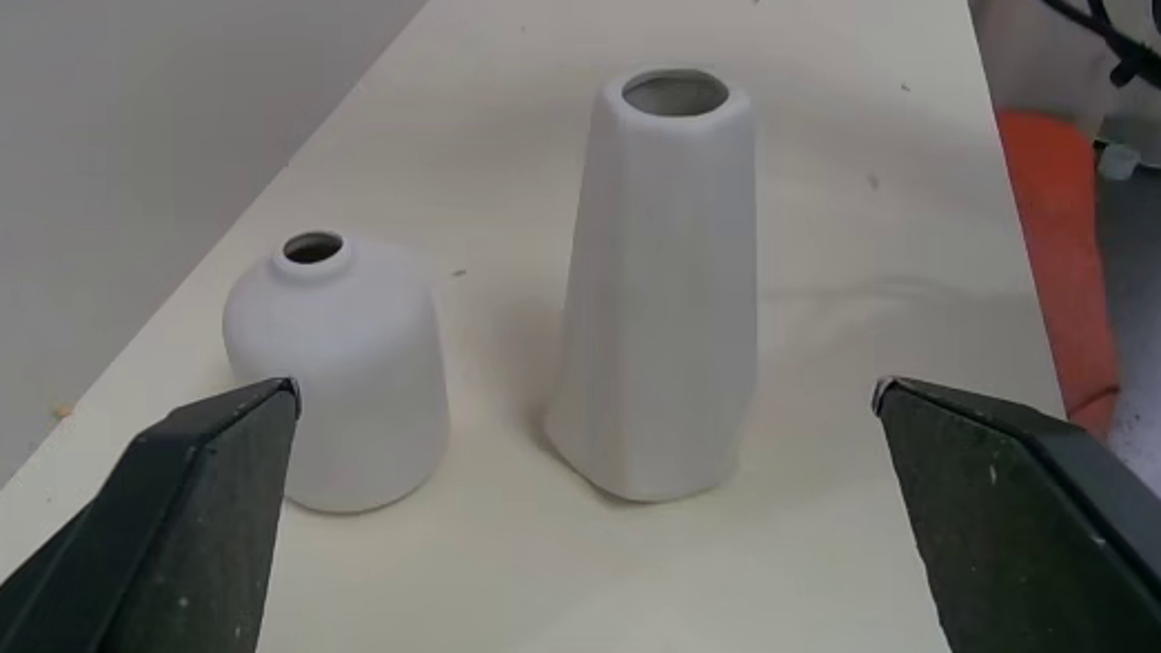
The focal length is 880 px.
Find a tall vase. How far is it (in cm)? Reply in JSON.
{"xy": [662, 289], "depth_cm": 26.0}
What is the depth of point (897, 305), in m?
0.38
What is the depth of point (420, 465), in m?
0.31
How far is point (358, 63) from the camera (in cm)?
57.4
